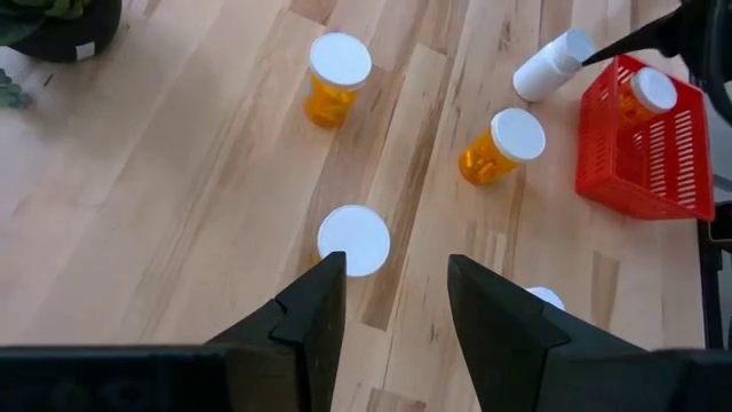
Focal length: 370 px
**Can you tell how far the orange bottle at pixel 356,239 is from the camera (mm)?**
~228mm

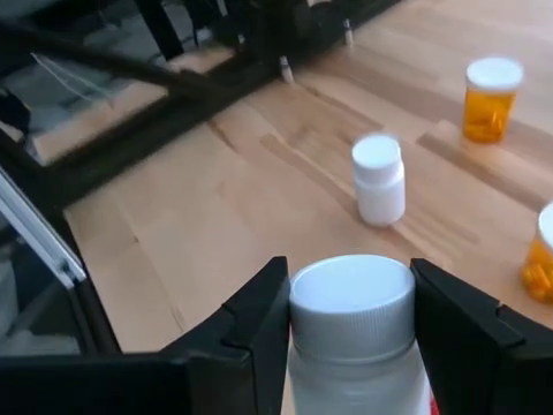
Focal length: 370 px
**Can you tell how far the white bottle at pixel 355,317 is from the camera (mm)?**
~85mm

